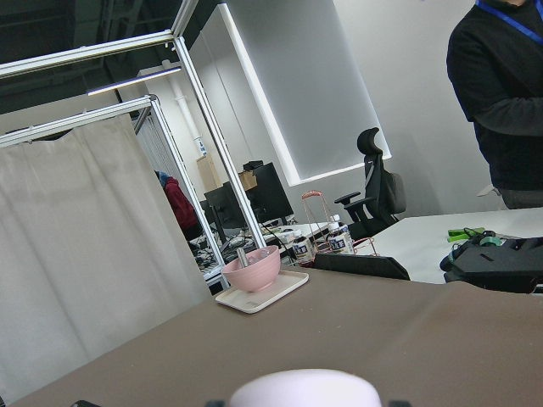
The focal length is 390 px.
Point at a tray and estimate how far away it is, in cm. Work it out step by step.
Location: (249, 303)
Edges: (226, 305), (308, 278)
Span in pixels = sqrt((308 - 226)^2 + (305 - 278)^2) = 86 px
Real span: about 26.1 cm
Distance from the camera = focal length * real span / span in pixels = 390 * 26.1 / 86 = 118.4 cm
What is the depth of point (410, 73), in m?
2.927
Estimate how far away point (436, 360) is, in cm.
57.0
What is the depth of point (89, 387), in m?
1.015
